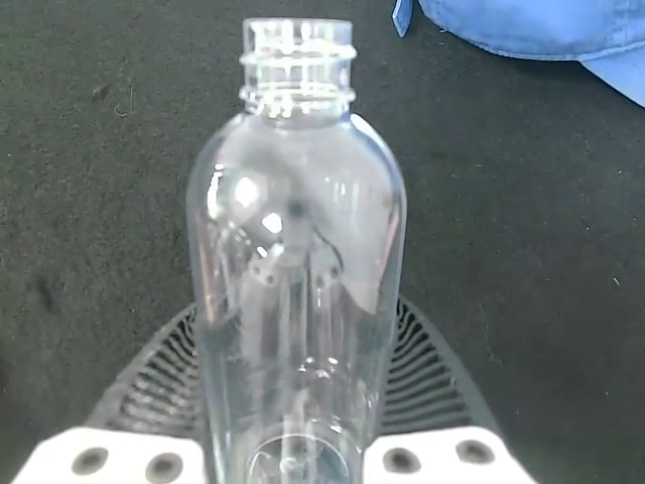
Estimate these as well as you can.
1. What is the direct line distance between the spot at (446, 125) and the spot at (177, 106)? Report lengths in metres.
0.153 metres
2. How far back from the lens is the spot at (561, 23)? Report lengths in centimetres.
20.7 centimetres
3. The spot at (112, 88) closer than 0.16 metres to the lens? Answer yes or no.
no
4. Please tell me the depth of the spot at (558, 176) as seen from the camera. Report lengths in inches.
8.9 inches
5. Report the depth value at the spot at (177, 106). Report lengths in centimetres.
26.7 centimetres
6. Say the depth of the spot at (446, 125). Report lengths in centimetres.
24.0 centimetres
